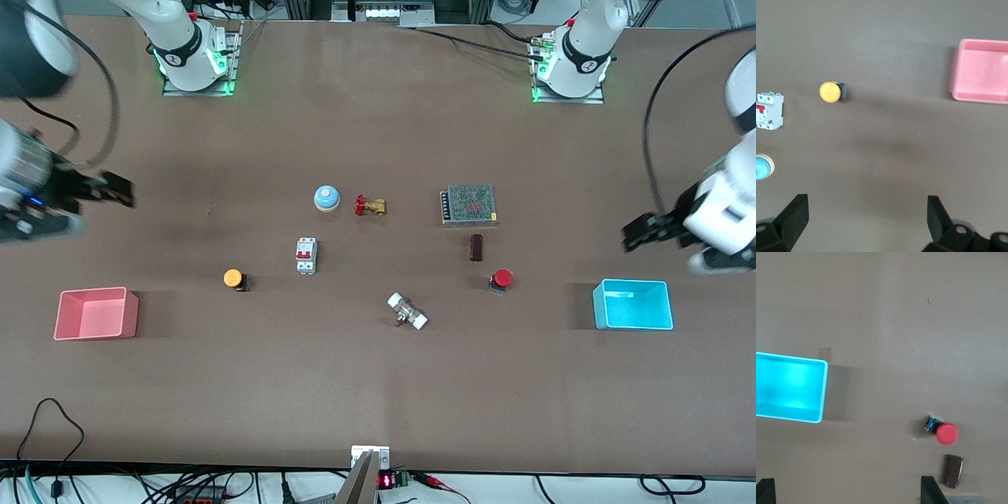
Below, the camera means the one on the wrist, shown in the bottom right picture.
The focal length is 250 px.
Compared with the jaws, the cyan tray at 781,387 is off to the left.
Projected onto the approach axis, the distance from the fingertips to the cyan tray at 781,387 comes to 33.6cm.
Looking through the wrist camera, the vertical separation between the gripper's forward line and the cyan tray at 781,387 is 3.7cm up.
